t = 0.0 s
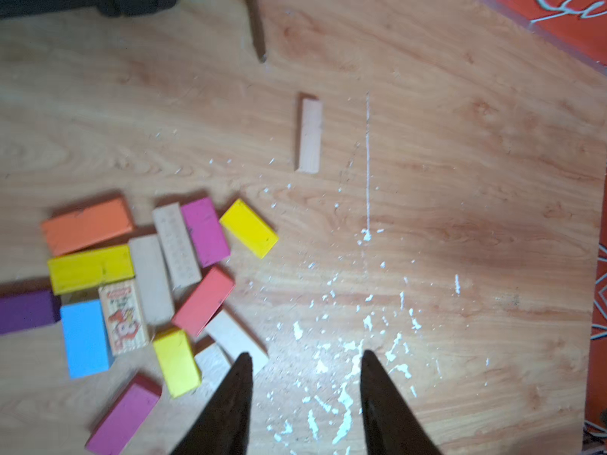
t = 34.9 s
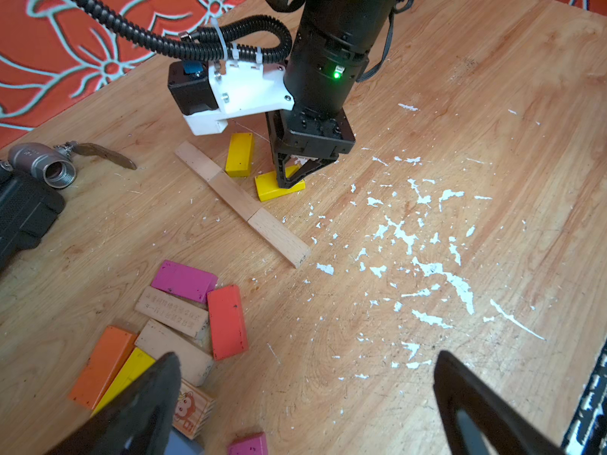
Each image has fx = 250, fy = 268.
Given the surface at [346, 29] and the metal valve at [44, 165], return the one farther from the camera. The metal valve at [44, 165].
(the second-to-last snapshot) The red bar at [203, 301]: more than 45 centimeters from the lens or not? Nope.
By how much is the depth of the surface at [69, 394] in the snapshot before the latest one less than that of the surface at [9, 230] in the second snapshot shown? 4.2 centimeters.
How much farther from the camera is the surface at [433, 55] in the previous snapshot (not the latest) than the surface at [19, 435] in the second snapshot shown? 11.8 centimeters.
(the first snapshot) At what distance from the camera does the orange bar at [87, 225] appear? 22.4 centimeters.
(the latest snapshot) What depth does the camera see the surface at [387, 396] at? 22.7 centimeters.
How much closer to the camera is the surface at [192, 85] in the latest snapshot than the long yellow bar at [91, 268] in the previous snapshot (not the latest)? 3.5 centimeters.
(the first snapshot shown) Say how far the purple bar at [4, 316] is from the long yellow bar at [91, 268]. 6.6 centimeters.
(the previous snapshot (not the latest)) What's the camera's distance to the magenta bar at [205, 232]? 25.6 centimeters.
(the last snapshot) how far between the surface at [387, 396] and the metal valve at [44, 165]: 45.5 centimeters.
